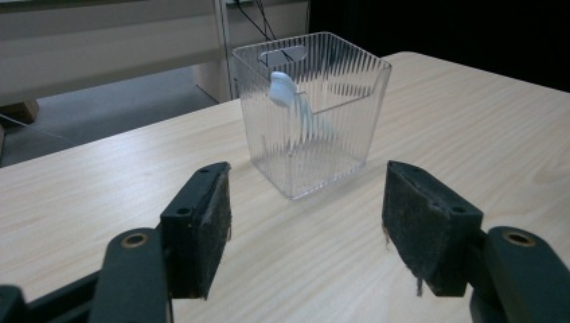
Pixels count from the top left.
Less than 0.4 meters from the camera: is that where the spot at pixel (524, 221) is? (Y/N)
Y
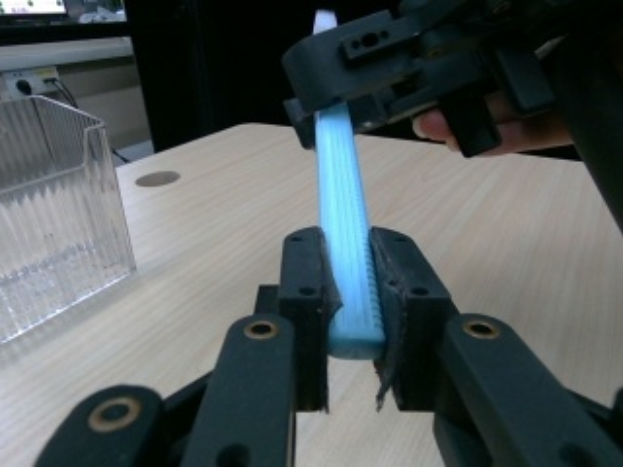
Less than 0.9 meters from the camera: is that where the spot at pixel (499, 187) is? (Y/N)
Y
